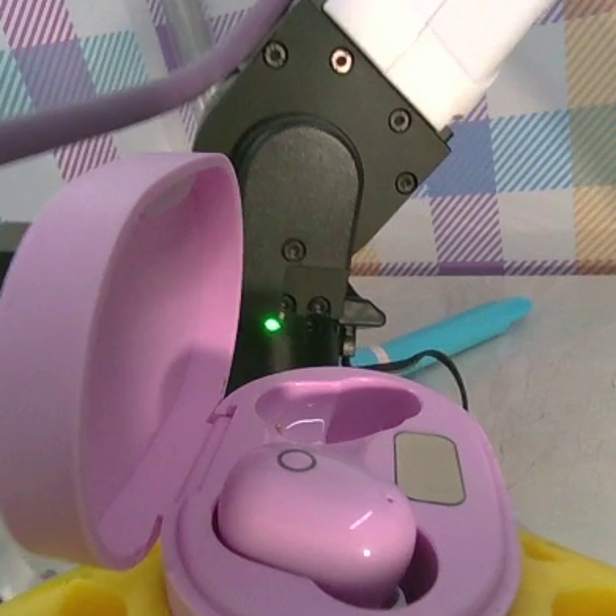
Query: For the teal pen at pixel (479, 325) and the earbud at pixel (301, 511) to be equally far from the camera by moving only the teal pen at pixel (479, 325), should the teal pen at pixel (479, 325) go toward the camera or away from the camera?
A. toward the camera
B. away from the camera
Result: A. toward the camera
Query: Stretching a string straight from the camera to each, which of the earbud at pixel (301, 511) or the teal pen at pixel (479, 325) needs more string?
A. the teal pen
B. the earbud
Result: A. the teal pen
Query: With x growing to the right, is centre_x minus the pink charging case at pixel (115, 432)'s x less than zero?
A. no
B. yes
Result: A. no
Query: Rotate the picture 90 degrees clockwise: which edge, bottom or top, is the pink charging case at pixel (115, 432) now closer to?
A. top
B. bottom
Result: A. top
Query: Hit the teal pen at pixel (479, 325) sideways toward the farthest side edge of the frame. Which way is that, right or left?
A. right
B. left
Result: B. left
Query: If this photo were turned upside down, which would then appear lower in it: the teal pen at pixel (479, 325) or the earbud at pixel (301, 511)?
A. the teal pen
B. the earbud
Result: A. the teal pen
